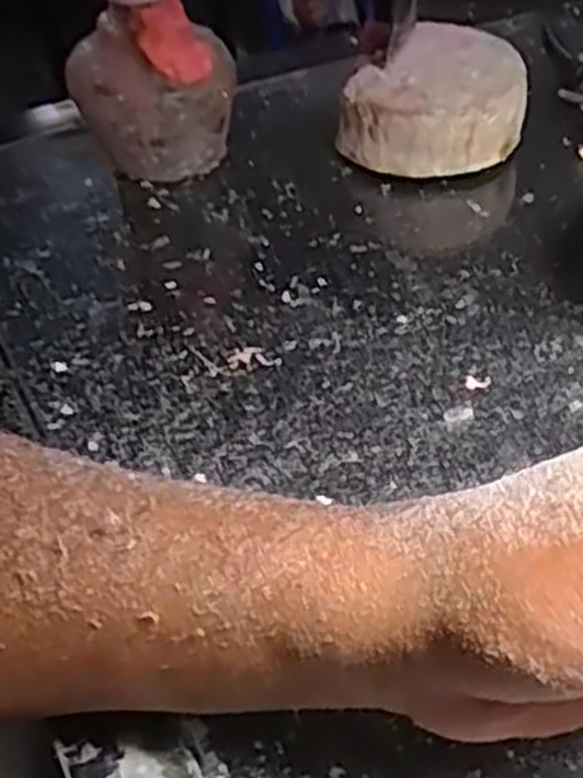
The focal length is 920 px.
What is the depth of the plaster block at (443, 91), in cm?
45.6
